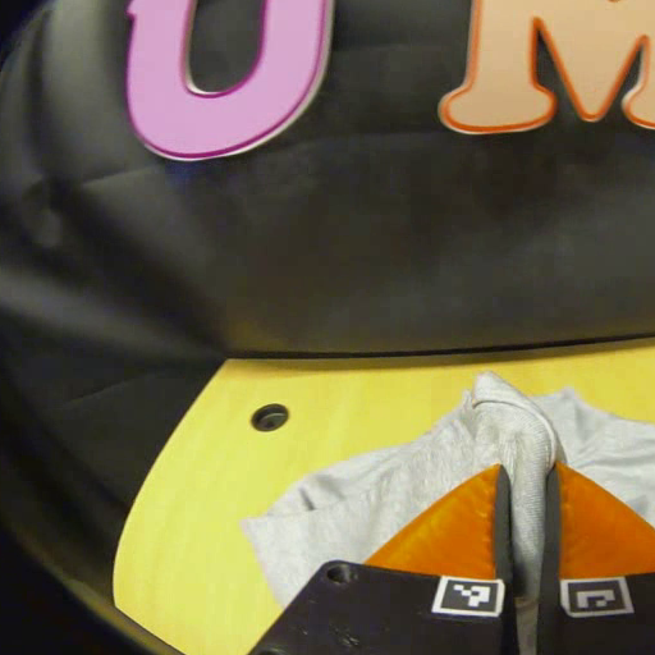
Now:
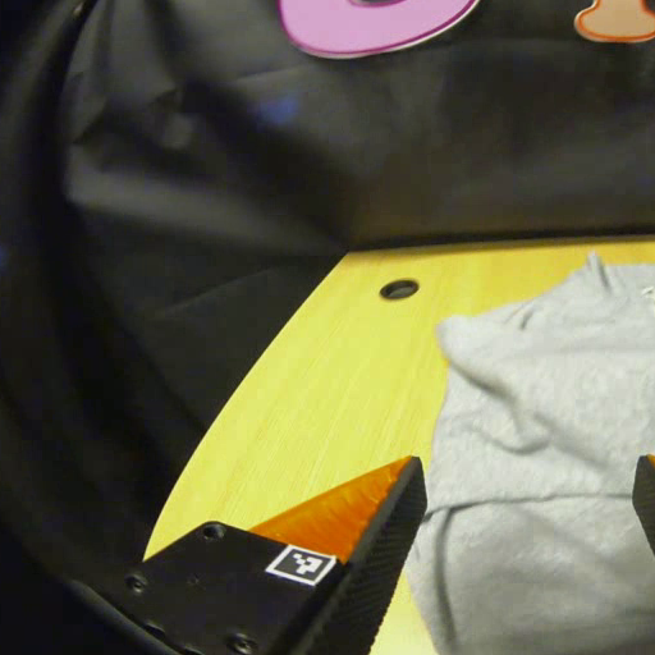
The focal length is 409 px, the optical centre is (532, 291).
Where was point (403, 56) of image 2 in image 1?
[242, 162]
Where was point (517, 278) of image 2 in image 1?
[385, 413]
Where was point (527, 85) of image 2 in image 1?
[387, 189]
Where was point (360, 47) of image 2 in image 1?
[197, 150]
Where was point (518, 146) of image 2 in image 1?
[382, 261]
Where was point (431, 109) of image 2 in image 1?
[282, 220]
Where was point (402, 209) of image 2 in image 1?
[266, 326]
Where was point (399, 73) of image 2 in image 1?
[241, 182]
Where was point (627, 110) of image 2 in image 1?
[511, 213]
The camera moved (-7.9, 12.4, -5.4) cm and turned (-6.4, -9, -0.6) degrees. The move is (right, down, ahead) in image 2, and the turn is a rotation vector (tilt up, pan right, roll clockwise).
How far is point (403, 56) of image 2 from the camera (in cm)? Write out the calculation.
Match in image 1: (242, 162)
Lens distortion: too large to triangulate
Depth by eye ≈ 39.7 cm
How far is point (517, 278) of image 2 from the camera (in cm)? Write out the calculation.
Match in image 1: (385, 413)
Lens distortion: too large to triangulate
Depth by eye ≈ 51.2 cm
